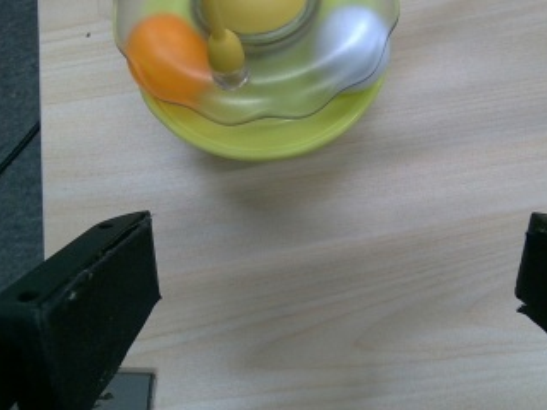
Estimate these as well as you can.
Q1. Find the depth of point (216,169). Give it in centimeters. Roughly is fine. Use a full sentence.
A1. From the lens, point (216,169) is about 16 centimeters away.

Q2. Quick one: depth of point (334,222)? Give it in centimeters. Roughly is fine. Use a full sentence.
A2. The range from the camera to point (334,222) is 15 centimeters.

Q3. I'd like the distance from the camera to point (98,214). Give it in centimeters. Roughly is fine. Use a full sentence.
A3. Point (98,214) is at a depth of 16 centimeters.

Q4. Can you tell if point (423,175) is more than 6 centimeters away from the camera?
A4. yes

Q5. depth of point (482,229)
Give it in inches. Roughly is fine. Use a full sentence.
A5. From the lens, point (482,229) is about 6 inches away.

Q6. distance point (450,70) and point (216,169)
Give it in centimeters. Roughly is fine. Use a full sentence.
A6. The Euclidean distance from point (450,70) to point (216,169) measures 12 centimeters.

